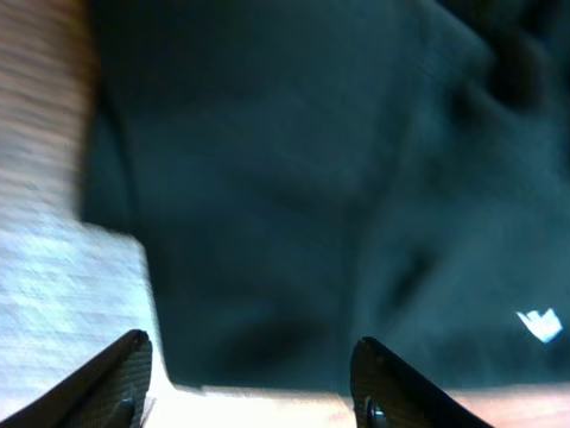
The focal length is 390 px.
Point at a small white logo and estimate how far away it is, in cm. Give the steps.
Pixel: (544, 325)
Edge pixels: (529, 330), (553, 311)
Apparent size = √((553 − 529)² + (330 − 311)²) = 31 px
Real size ≈ 1.5 cm
Distance = focal length × real size ÷ apparent size = 390 × 1.5 ÷ 31 = 18.9 cm
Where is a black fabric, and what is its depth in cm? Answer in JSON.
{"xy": [362, 158], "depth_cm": 12.2}
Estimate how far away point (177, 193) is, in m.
0.11
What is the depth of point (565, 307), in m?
0.19
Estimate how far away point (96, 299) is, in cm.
12.2
